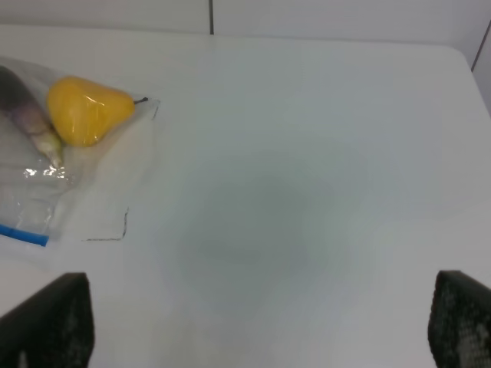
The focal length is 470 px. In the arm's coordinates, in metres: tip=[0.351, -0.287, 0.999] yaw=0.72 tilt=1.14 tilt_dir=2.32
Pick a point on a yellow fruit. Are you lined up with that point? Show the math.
Yellow fruit: at (85, 111)
Where the gripper would land if lowered straight down: below the image
Error right in the image ≈ -0.176 m
Error up in the image ≈ 0.343 m
Image right, in the arm's axes = (cos(yaw), sin(yaw)) = (cos(0.72), sin(0.72)) = (0.752, 0.659)
Image up, in the arm's axes = (-sin(yaw), cos(yaw)) = (-0.659, 0.752)
Move = error right * image right + error up * image up = -0.176 * (0.752, 0.659) + 0.343 * (-0.659, 0.752) = (-0.358, 0.142) m
Target = tip + move = (0.351, -0.287) + (-0.358, 0.142) = (-0.007, -0.145) m
Distance to move = sqrt((-0.358)^2 + 0.142^2) = 0.385 m
Lined up (within 0.02 m)? 0.385 >= 0.02, so no
